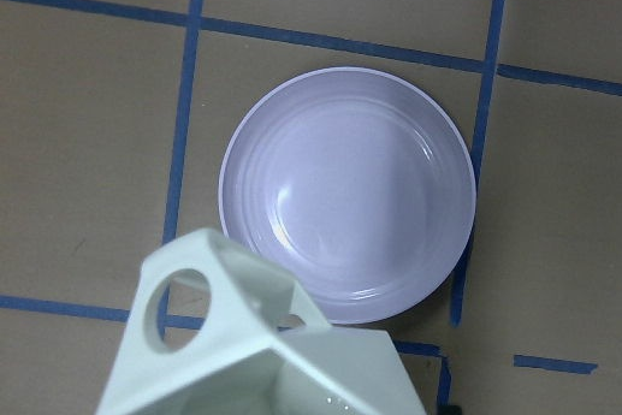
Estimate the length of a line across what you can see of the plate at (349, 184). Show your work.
Physical size ≈ 20.0 cm
Edges: (255, 104), (451, 268)
Apparent size = √((451 - 255)² + (268 - 104)²) = 256 px
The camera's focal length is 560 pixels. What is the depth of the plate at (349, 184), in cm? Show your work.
Depth = focal length × physical size / apparent size = 560 × 20.0 / 256 = 43.8 cm
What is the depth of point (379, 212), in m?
0.46
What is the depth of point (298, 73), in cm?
44.8
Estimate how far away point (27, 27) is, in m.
0.43
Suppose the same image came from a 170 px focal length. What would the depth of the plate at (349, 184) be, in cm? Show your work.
Depth = focal length × physical size / apparent size = 170 × 20.0 / 256 = 13.3 cm
